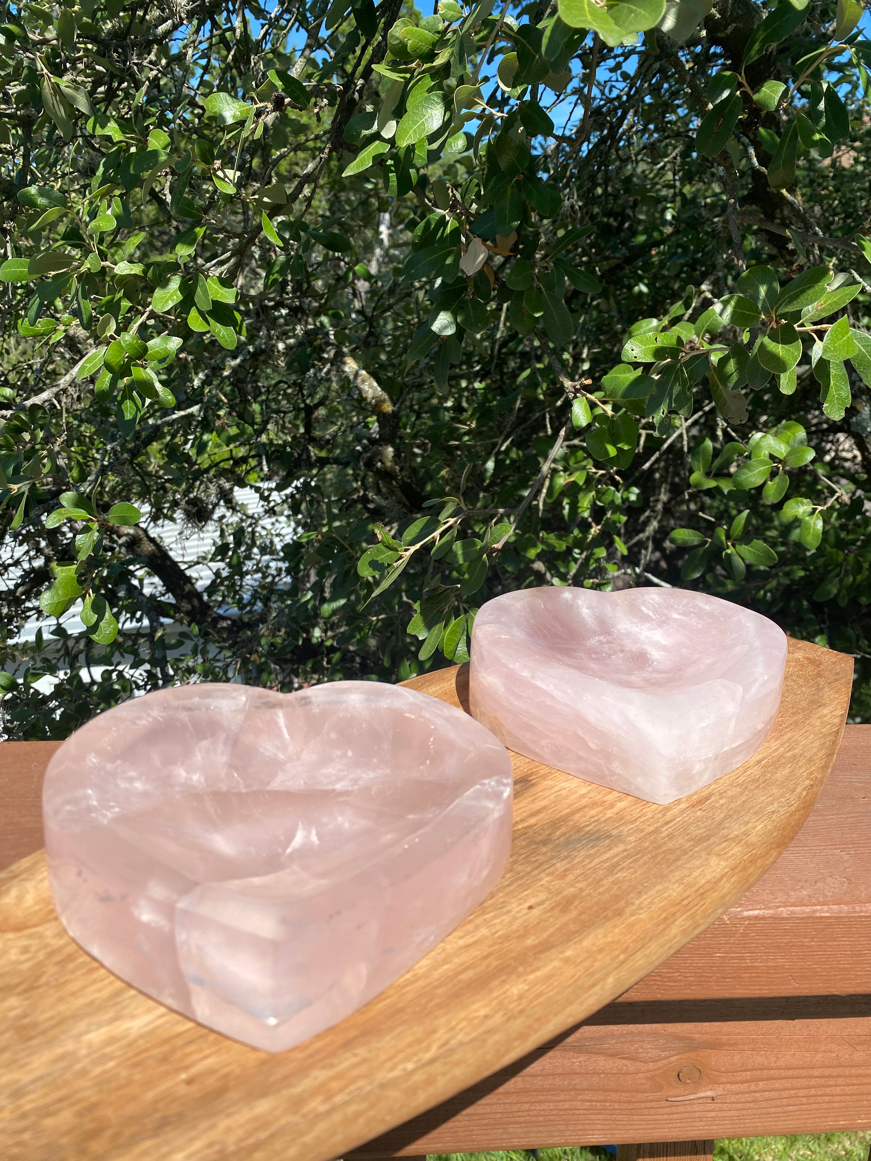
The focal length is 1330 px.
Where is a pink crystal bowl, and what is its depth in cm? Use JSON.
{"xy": [273, 845], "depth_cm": 35.3}
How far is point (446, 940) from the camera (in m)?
0.331
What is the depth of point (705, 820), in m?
0.375
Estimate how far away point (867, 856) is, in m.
0.395
